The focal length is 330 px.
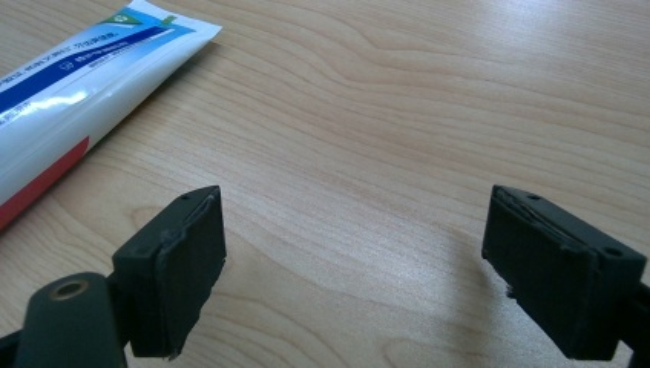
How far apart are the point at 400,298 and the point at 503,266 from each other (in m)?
0.034

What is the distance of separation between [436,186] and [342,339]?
2.46 inches

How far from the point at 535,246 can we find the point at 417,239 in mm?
44

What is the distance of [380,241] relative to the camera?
11.4 centimetres

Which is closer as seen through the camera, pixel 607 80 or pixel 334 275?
pixel 334 275

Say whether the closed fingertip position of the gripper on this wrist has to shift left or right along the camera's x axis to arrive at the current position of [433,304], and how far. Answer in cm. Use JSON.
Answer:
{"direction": "right", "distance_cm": 2.5}

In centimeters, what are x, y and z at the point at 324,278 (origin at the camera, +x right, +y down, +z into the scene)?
(0.0, 3.1, 10.9)

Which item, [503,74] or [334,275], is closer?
[334,275]

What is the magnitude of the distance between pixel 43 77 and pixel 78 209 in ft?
0.169

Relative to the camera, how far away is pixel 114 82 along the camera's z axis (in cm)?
13.3

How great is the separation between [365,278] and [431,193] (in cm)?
4.0

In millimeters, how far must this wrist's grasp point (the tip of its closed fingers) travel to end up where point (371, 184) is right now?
16

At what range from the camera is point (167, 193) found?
12.8 centimetres

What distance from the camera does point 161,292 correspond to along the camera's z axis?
60 mm

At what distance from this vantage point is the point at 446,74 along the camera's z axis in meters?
0.149

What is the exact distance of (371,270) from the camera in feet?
0.359

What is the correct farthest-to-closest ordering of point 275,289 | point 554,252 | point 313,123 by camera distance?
1. point 313,123
2. point 275,289
3. point 554,252

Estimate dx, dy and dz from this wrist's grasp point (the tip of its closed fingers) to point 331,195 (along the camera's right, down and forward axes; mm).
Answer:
(-6, -2, 11)

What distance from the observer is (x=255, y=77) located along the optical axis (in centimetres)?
15.5

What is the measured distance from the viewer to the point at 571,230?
66mm

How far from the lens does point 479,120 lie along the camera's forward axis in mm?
136

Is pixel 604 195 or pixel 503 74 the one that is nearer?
pixel 604 195

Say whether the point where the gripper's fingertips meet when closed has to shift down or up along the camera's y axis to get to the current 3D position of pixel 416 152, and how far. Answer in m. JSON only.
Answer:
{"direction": "up", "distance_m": 0.019}

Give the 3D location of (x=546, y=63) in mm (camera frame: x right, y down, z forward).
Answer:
(100, -54, 149)

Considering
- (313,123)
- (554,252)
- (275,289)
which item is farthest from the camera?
(313,123)

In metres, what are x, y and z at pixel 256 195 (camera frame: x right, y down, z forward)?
(-0.025, 0.004, 0.125)

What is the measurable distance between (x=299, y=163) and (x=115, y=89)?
8.0 centimetres
